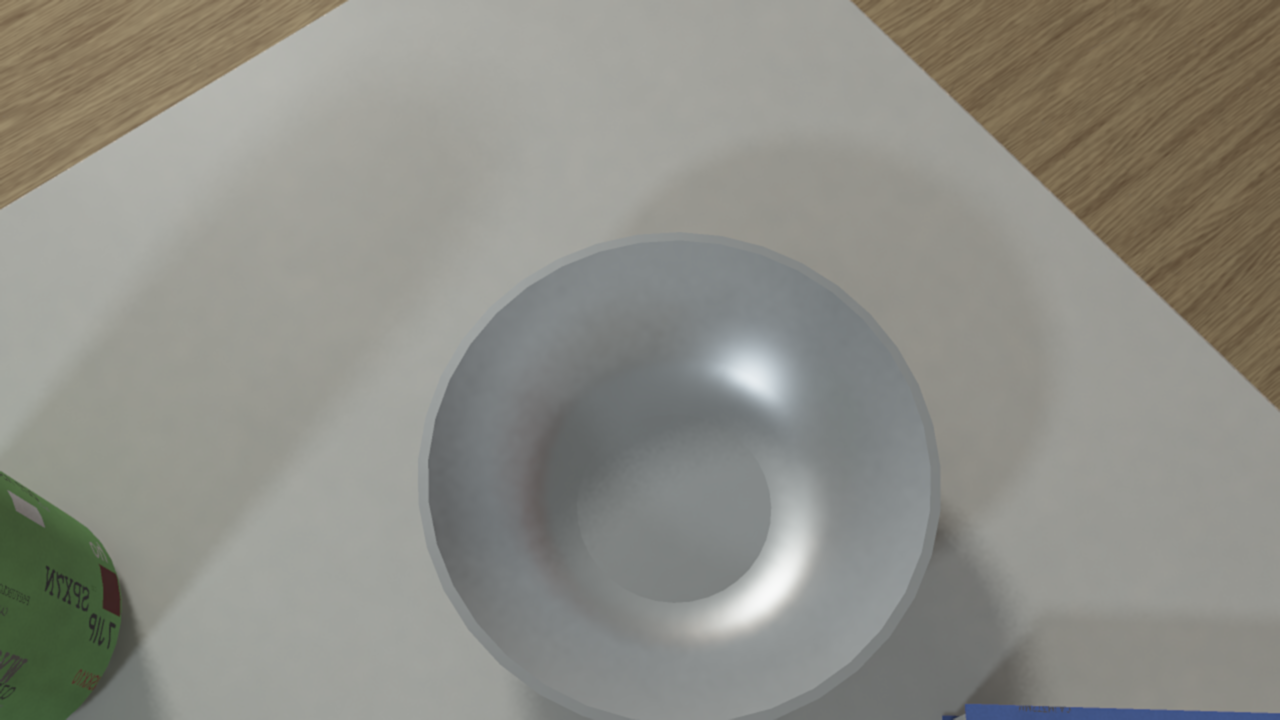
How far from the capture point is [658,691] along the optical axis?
370 millimetres

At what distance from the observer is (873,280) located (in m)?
0.45

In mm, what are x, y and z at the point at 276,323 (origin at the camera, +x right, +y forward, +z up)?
(-128, 443, 13)

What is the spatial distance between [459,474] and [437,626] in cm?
5.3

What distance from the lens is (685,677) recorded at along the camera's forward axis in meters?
0.38

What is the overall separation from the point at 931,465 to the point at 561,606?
4.81 inches

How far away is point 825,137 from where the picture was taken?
1.556 feet

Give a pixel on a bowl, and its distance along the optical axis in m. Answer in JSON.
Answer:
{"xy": [679, 481], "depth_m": 0.418}

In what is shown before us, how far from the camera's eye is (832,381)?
0.41 meters

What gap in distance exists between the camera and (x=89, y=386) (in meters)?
0.43

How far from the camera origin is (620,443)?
0.42m

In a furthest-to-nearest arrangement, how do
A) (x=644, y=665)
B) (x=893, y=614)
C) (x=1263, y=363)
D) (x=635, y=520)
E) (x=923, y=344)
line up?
(x=1263, y=363) → (x=923, y=344) → (x=635, y=520) → (x=644, y=665) → (x=893, y=614)

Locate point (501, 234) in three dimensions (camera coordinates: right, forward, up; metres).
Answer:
(-0.050, 0.457, 0.046)

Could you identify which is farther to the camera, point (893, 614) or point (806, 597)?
point (806, 597)

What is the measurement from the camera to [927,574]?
411mm

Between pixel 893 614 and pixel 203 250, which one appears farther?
pixel 203 250

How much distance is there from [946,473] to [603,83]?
0.20 metres

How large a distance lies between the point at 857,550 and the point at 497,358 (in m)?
0.13
